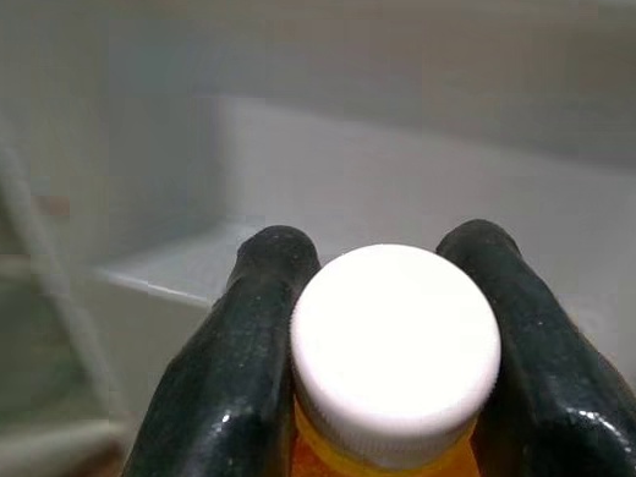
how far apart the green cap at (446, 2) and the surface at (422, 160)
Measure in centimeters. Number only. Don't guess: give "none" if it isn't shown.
none

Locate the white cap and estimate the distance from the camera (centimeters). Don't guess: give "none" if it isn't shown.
(395, 351), 6.3 cm

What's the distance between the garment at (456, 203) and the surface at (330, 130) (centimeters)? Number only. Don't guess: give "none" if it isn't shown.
none

